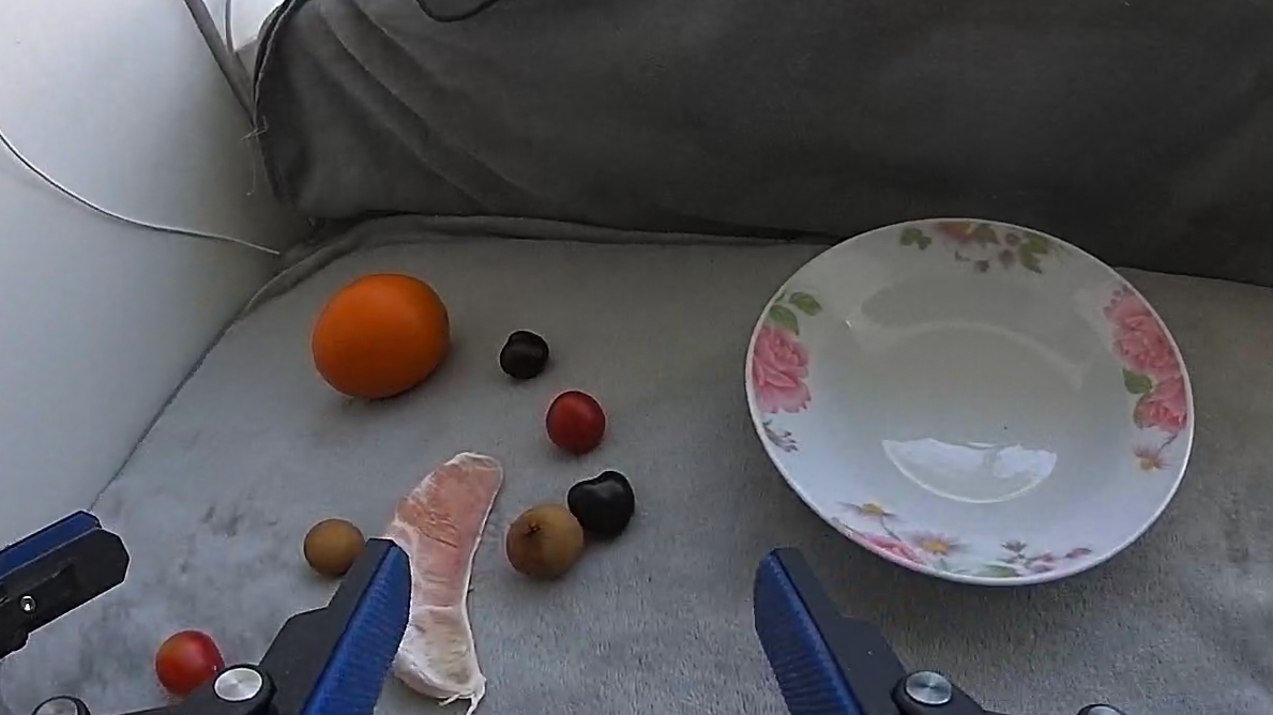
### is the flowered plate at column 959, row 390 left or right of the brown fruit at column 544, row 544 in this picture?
Right.

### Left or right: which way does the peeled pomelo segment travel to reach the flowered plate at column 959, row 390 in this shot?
Right.

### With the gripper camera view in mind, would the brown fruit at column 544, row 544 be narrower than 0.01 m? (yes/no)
No.

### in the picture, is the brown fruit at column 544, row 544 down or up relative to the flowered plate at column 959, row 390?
Down.

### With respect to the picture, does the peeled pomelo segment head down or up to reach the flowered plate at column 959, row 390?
Up.

